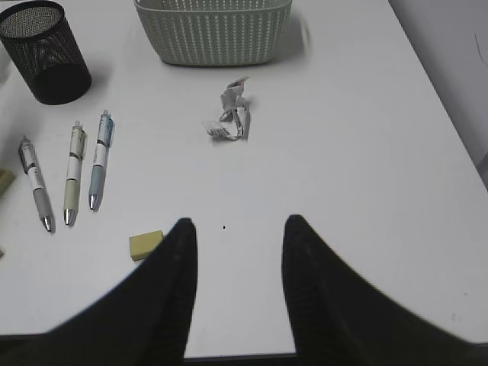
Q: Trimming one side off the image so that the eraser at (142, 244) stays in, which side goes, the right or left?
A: right
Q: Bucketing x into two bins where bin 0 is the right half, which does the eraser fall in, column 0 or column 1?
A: column 1
